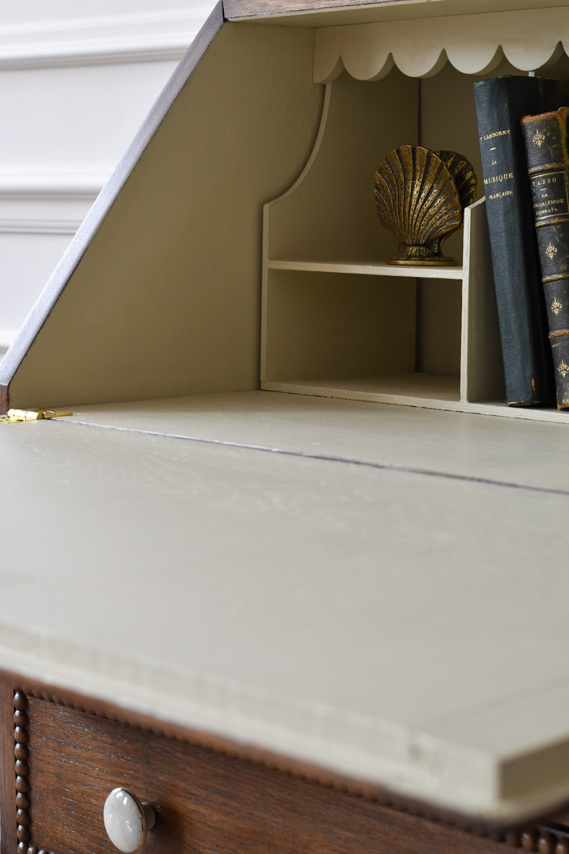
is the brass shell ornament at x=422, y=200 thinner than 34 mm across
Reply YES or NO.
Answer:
NO
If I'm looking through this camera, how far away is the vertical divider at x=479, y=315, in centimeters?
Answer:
Estimated at 128.0 cm.
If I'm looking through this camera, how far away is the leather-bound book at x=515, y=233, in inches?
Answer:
About 48.9 in.
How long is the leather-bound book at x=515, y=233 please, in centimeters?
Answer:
I'd say 24.1 cm.
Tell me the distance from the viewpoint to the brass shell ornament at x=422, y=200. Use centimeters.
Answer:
The camera is 135.8 cm from the brass shell ornament at x=422, y=200.
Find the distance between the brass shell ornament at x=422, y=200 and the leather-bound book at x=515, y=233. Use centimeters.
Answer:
~13.6 cm
